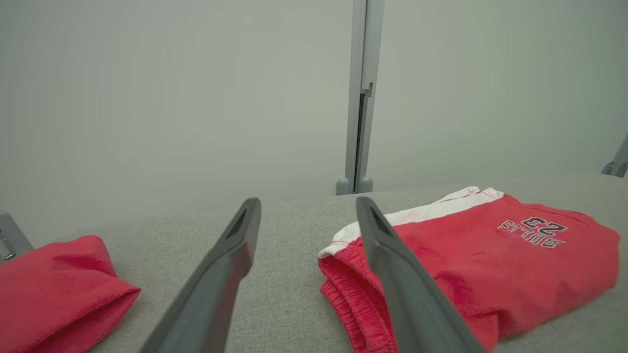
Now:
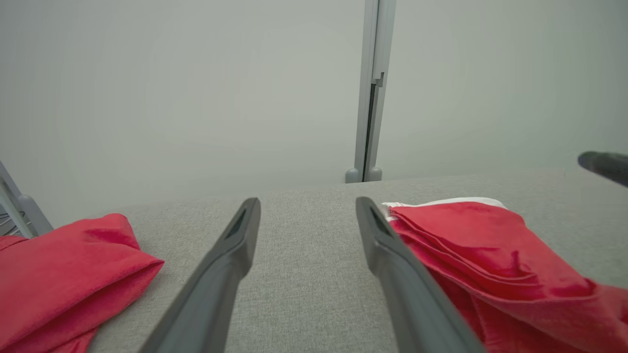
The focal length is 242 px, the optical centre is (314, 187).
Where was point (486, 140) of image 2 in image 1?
[474, 148]
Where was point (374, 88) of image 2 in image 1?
[363, 98]
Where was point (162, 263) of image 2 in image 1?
[139, 290]
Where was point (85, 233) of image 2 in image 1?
[55, 259]
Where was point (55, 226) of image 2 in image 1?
[33, 242]
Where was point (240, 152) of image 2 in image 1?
[228, 163]
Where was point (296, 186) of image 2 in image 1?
[286, 197]
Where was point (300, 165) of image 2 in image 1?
[290, 175]
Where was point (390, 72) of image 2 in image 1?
[378, 82]
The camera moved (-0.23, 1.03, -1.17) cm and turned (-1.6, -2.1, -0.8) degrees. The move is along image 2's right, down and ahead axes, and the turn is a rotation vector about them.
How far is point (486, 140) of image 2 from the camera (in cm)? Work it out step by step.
Same point in image 1: (474, 148)
Lens distortion: small
With the camera's turn undone = (474, 148) rotated by (1.6, 2.1, 0.8) degrees = (488, 142)
Parallax in x = 488 - 486 = 2 px, too small to triangulate
Depth by eye ≈ 72.7 cm
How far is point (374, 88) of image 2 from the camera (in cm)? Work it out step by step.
Same point in image 1: (363, 98)
Lens distortion: small
With the camera's turn undone = (363, 98) rotated by (1.6, 2.1, 0.8) degrees = (374, 90)
Parallax in y = 90 - 88 = 2 px, too small to triangulate
Depth by eye ≈ 63.6 cm
